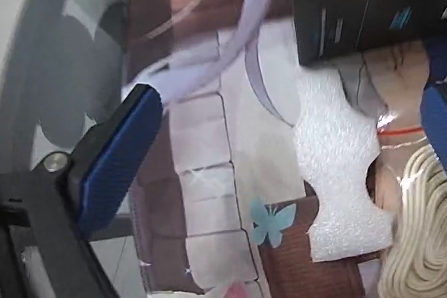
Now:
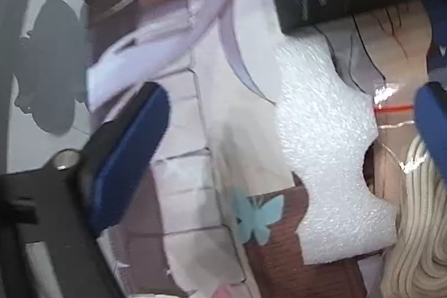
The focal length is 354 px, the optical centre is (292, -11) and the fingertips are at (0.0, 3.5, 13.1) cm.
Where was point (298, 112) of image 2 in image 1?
[313, 132]
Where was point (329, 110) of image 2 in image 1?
[339, 131]
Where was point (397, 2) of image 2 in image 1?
[400, 41]
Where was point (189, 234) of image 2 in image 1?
[210, 236]
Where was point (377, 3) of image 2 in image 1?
[384, 42]
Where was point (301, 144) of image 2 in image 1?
[314, 158]
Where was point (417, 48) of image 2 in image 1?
[416, 81]
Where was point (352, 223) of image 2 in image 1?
[355, 227]
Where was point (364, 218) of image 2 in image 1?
[366, 222]
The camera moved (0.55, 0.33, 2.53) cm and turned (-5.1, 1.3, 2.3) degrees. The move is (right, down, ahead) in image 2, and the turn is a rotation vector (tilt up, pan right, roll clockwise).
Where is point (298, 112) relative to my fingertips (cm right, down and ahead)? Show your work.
In image 1: (313, 132)
Lens distortion: too large to triangulate
Estimated depth: about 13.9 cm
Right of the camera: about 0.2 cm
Down from the camera: about 5.0 cm
From the fingertips = (right, down, depth) - fingertips = (0.2, 5.0, 13.9) - (0.0, 3.5, 13.1) = (0.2, 1.5, 0.8) cm
Would closing now pinch that exact spot? maybe
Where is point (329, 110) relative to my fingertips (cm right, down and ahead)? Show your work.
In image 1: (339, 131)
Lens distortion: too large to triangulate
Estimated depth: about 13.7 cm
Right of the camera: about 1.5 cm
Down from the camera: about 4.9 cm
From the fingertips = (right, down, depth) - fingertips = (1.5, 4.9, 13.7) - (0.0, 3.5, 13.1) = (1.5, 1.4, 0.6) cm
Would closing now pinch that exact spot? maybe
